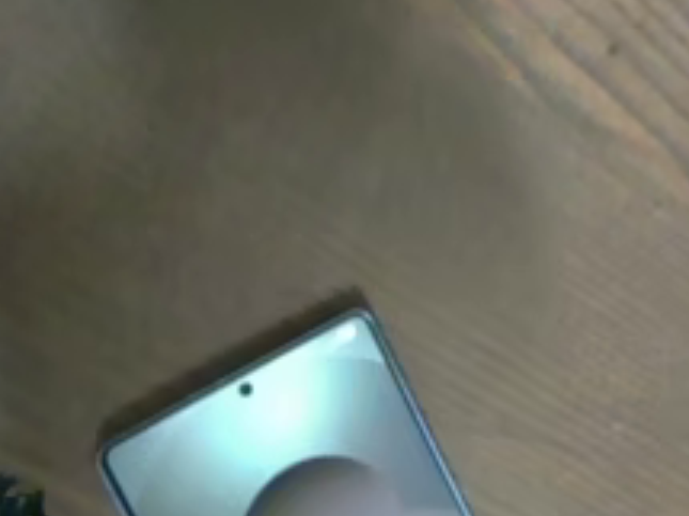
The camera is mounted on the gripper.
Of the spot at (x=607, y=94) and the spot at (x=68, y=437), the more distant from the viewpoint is the spot at (x=607, y=94).
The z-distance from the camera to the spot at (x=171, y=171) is 292 millimetres.
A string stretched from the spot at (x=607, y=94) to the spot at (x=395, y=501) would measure 152 millimetres.
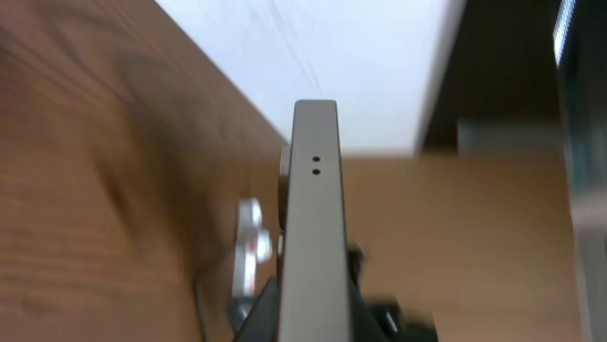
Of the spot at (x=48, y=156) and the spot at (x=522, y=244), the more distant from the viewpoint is the spot at (x=522, y=244).
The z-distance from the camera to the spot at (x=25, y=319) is 302 millimetres.
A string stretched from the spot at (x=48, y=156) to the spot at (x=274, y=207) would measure 649 millimetres.
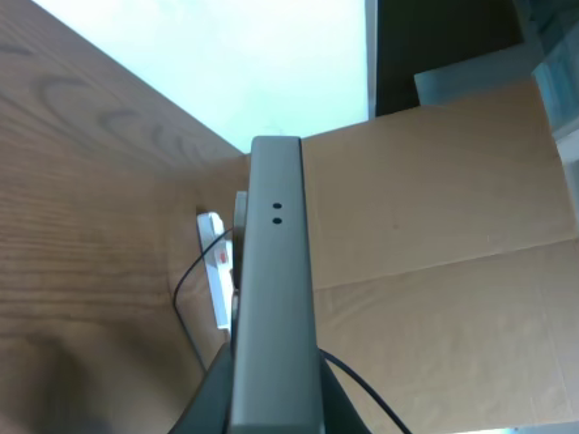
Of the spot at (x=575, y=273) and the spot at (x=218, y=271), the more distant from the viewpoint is the spot at (x=575, y=273).
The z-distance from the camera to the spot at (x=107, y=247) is 484 millimetres.
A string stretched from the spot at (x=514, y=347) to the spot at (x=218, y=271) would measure 736 millimetres.
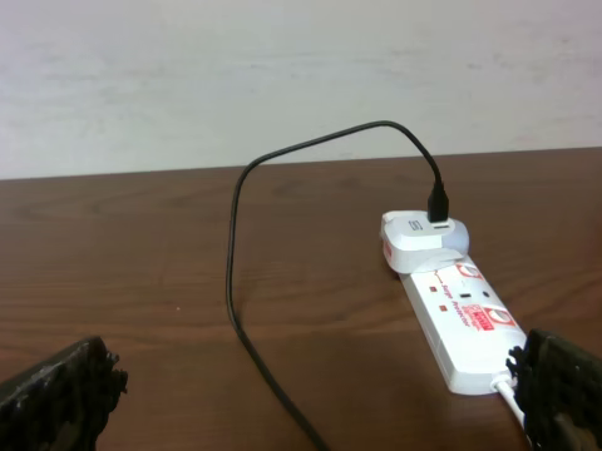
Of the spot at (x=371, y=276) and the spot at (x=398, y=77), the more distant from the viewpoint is the spot at (x=398, y=77).
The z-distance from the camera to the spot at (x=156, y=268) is 403 millimetres.
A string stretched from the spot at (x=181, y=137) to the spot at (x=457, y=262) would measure 419 millimetres.
